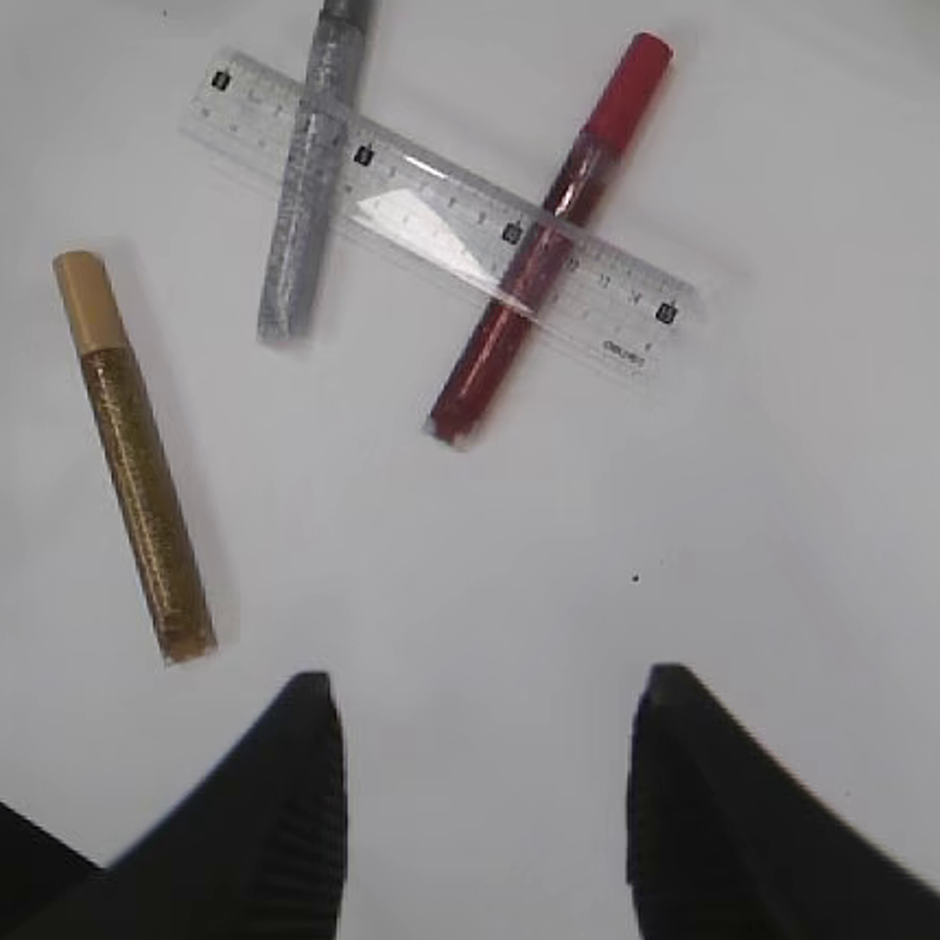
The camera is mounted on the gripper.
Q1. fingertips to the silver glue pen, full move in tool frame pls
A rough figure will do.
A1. 4cm to the left, 6cm up, 24cm forward

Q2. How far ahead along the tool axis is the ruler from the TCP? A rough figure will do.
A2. About 19cm

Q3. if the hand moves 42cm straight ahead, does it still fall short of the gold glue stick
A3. No

